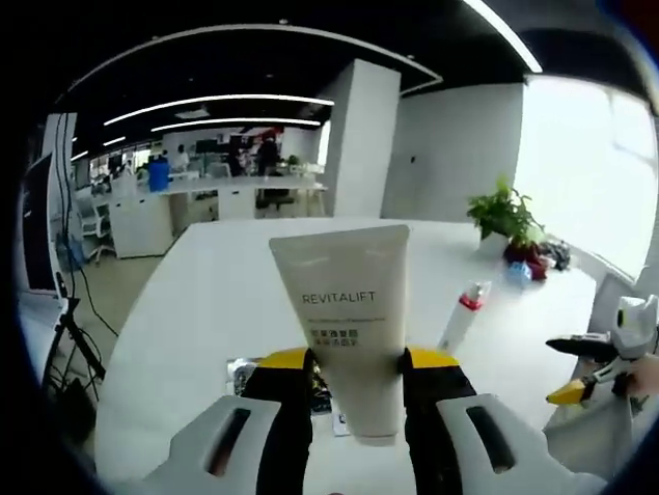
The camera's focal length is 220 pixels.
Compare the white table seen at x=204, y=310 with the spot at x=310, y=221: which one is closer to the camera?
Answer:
The white table seen at x=204, y=310.
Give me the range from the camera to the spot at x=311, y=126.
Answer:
5.21 m.
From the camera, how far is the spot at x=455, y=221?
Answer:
2.42 m.
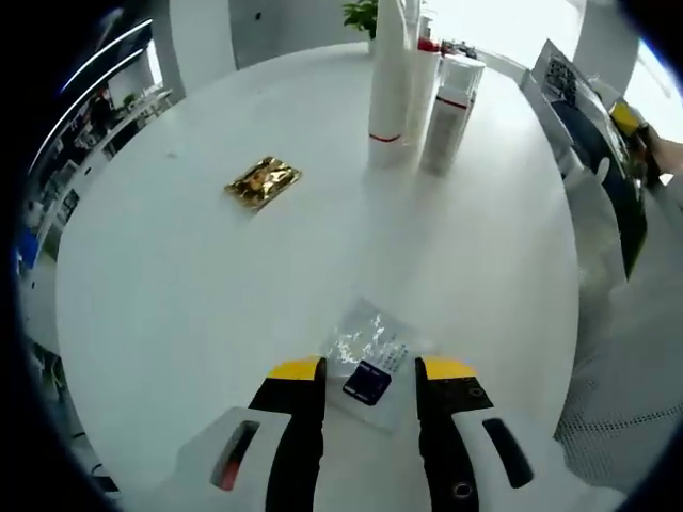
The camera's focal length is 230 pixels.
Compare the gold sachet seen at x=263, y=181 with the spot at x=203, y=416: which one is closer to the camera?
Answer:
The spot at x=203, y=416.
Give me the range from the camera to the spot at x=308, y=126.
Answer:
0.26 m.
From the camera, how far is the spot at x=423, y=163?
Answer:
0.21 m.
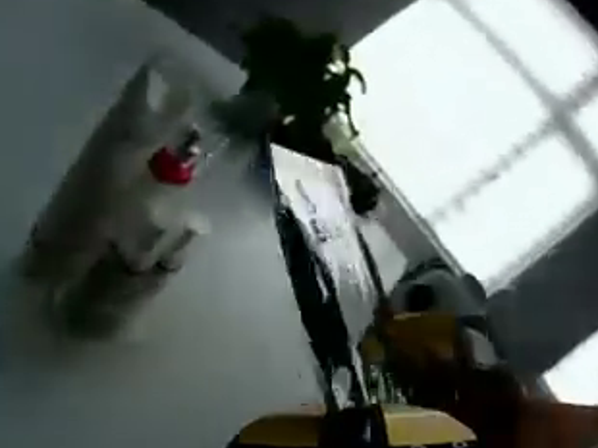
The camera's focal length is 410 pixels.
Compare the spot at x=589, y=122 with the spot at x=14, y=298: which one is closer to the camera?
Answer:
The spot at x=14, y=298.
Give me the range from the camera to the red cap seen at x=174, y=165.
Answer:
0.28 m.
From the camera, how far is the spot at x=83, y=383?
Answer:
0.24 m.
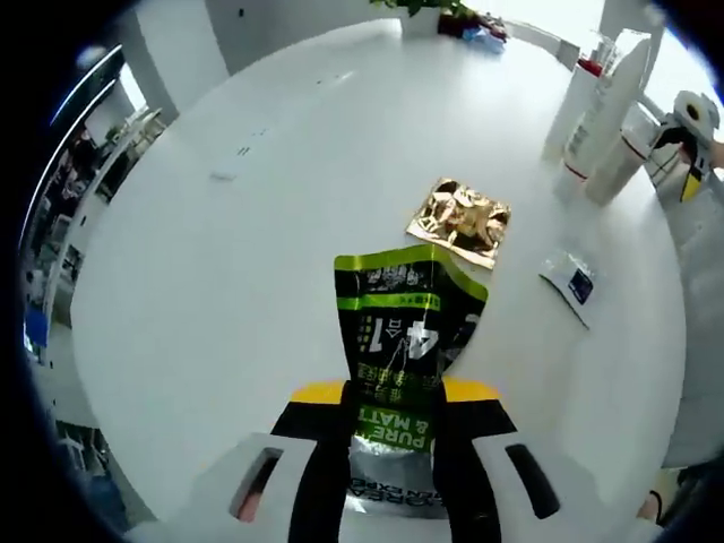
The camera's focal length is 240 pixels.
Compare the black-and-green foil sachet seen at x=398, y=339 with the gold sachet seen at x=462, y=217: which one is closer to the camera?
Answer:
The black-and-green foil sachet.
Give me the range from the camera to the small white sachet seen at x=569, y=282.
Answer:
0.14 m.
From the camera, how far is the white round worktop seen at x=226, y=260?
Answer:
0.16 m.
